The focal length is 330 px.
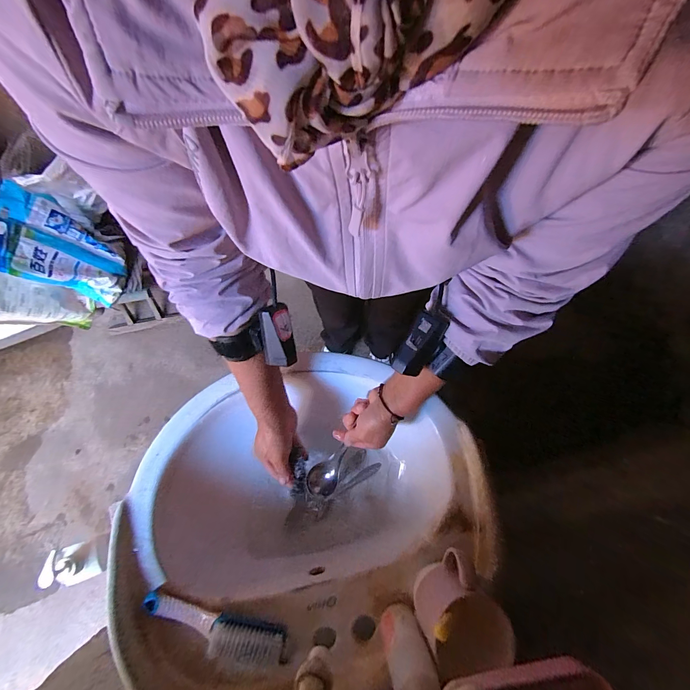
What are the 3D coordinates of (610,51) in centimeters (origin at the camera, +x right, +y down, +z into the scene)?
(7.5, -8.3, 9.2)

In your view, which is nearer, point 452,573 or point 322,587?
point 452,573

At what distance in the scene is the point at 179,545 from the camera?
439mm

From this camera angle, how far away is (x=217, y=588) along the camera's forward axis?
0.44m

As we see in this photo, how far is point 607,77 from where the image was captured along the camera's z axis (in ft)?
0.30

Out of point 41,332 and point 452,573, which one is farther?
point 41,332

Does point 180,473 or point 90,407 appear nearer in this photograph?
point 180,473

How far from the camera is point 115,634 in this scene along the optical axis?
14.71 inches

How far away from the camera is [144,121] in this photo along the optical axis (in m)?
0.12

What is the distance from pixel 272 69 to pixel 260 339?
301mm

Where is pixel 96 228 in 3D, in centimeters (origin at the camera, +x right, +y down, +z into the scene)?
(-83.9, -39.3, 110.1)

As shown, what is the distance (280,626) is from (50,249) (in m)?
1.03

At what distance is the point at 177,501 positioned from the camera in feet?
1.49

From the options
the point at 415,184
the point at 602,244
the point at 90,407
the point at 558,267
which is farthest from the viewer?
the point at 90,407

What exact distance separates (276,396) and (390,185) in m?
0.32

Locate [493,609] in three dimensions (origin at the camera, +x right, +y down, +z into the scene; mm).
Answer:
(148, 263, 325)

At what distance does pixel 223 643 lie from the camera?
0.37m

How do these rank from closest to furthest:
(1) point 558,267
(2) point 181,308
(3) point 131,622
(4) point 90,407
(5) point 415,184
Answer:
(5) point 415,184 < (1) point 558,267 < (2) point 181,308 < (3) point 131,622 < (4) point 90,407

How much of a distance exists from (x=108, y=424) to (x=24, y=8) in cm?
133.4

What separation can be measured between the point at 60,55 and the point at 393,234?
0.17m

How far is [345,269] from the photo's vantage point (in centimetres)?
23.2

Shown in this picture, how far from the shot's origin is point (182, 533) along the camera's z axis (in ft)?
1.47

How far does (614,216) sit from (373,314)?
74.8 cm
